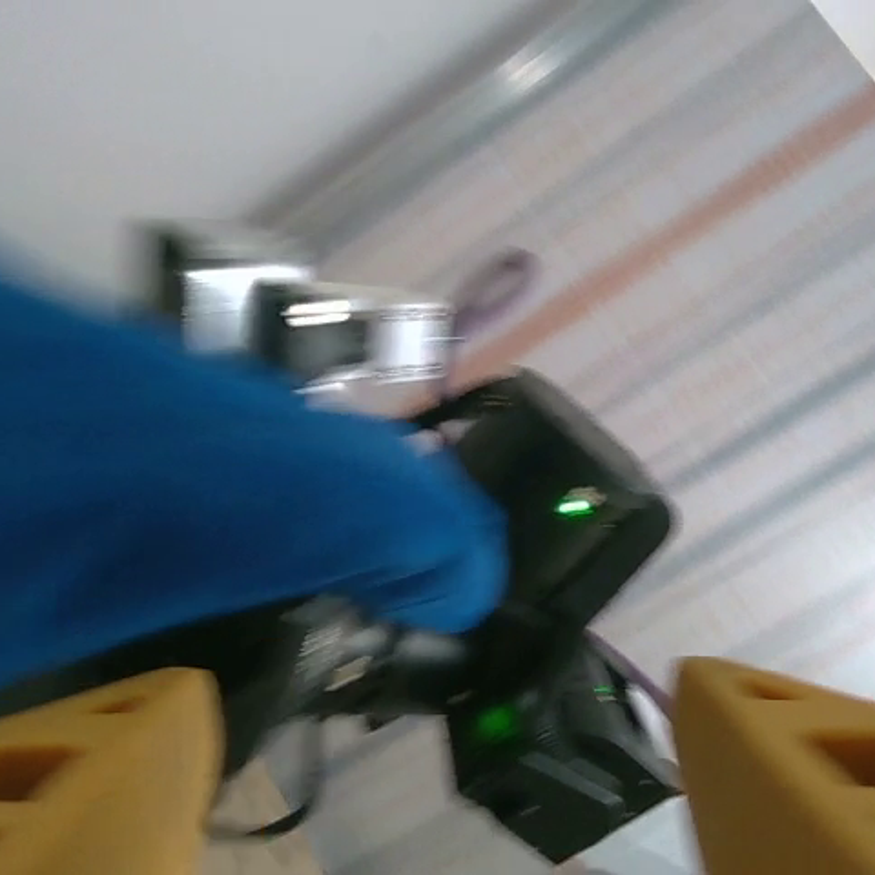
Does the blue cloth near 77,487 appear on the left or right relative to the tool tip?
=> Left
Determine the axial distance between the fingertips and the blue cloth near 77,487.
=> Roughly 0.024 metres
